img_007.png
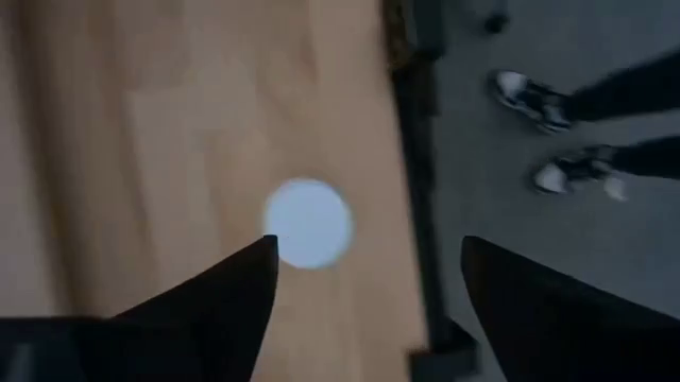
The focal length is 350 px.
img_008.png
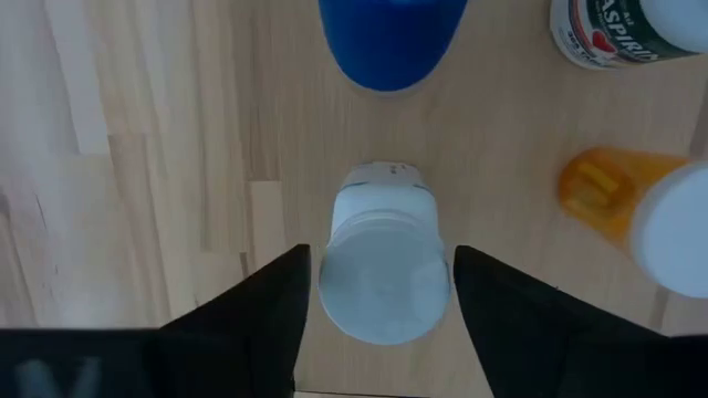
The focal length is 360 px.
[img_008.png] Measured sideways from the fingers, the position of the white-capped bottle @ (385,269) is 2 millimeters to the left.
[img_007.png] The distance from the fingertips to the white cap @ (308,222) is 70 millimeters.
